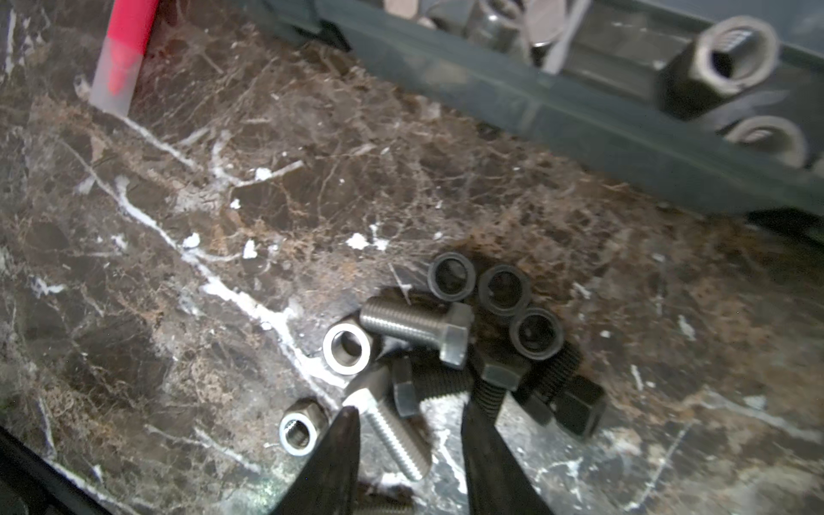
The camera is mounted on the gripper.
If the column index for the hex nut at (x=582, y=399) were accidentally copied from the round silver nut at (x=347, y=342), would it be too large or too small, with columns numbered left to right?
too small

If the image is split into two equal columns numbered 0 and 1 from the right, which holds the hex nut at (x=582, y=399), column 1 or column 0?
column 0

